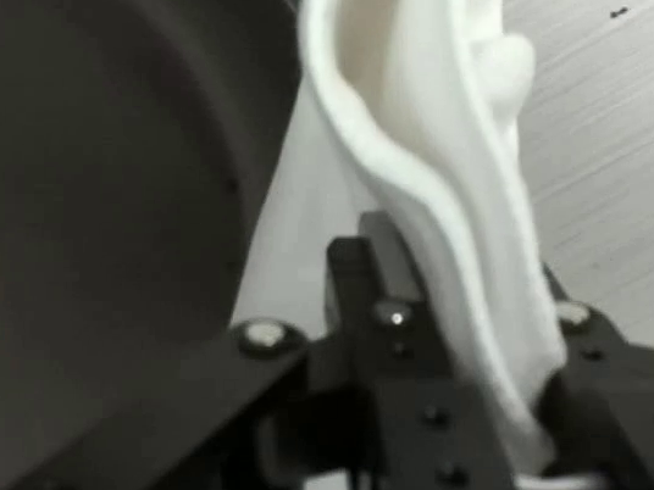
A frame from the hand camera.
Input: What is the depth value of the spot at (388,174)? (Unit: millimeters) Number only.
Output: 141
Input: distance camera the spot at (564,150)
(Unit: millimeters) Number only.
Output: 314
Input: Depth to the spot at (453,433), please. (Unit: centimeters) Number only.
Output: 10.0
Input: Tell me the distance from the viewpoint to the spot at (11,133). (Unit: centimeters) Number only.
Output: 29.2
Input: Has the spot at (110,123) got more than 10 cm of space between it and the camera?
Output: Yes.
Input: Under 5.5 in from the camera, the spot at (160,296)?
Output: No.
